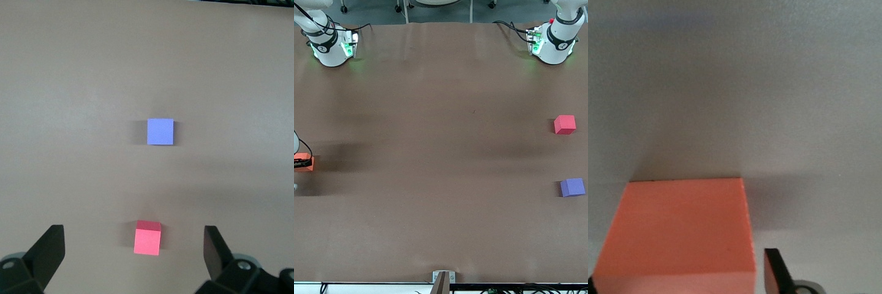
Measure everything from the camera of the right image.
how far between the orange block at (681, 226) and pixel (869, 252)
13.5 cm.
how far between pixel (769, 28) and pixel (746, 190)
8.5 cm.
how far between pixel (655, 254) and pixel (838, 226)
11.7 cm.
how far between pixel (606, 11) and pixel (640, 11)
1.4 cm.
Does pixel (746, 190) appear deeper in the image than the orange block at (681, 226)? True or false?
True.
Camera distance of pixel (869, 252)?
19.8 cm.
